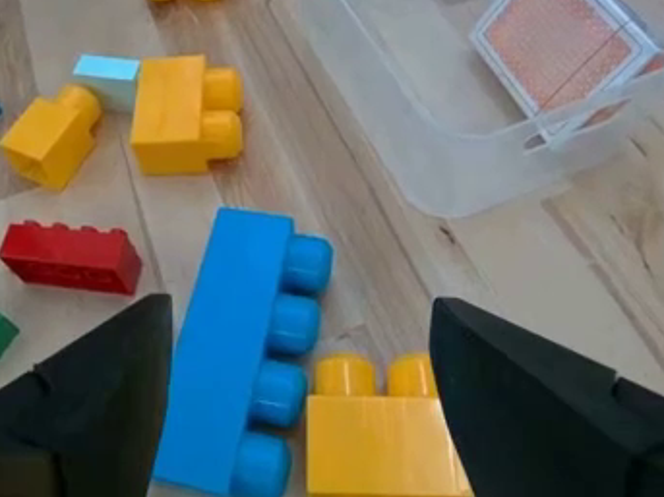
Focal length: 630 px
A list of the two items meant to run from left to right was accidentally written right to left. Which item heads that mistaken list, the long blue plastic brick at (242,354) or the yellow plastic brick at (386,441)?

the yellow plastic brick

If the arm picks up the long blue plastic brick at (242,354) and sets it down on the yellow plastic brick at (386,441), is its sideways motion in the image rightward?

yes

